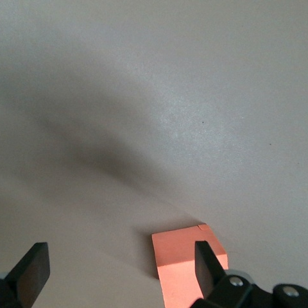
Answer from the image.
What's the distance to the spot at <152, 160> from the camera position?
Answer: 25.6 centimetres
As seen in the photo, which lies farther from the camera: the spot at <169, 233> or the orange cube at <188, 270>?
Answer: The spot at <169, 233>
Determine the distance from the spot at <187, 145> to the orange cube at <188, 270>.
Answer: 11.6 centimetres
